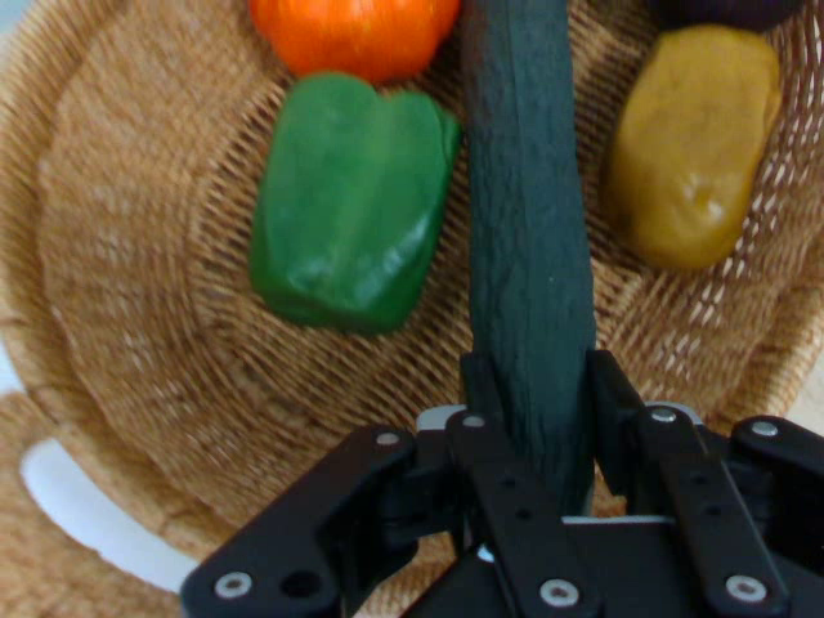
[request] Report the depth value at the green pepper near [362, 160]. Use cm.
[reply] ~24.5cm
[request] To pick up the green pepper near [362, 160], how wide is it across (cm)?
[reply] ~5.8cm
